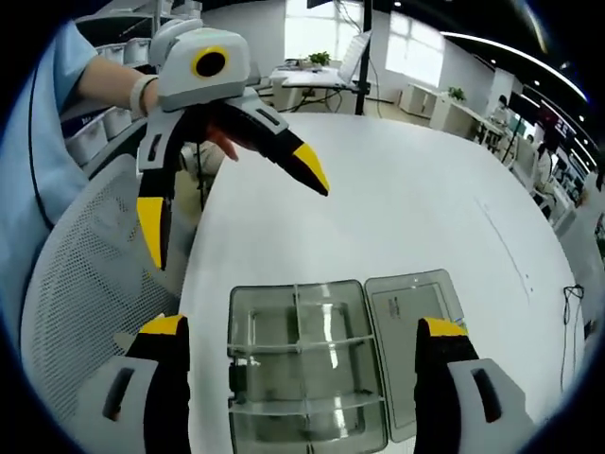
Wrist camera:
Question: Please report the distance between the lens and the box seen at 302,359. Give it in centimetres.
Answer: 16.1 centimetres

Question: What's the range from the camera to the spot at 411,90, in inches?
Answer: 117.5 inches

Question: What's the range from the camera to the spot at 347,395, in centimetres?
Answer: 13.6 centimetres

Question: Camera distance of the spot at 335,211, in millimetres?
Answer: 290 millimetres

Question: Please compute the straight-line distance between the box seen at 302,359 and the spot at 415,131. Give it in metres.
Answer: 0.747 metres

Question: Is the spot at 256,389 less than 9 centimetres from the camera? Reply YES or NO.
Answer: NO

